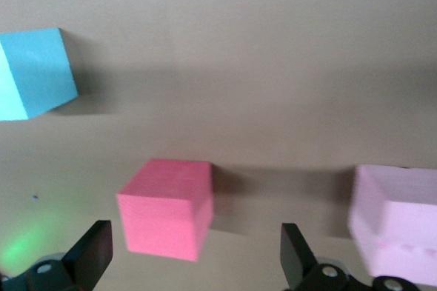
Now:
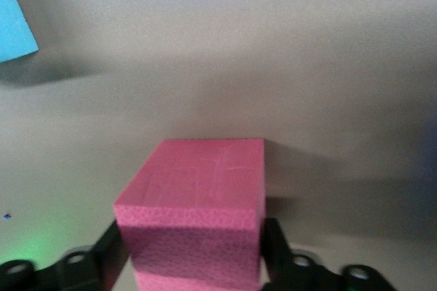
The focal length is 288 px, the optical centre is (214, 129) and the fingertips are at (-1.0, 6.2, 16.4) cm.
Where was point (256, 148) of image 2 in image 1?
[203, 167]
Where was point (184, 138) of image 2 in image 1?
[163, 158]
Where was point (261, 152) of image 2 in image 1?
[207, 170]
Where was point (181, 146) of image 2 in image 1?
[159, 163]
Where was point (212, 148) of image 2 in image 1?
[177, 166]
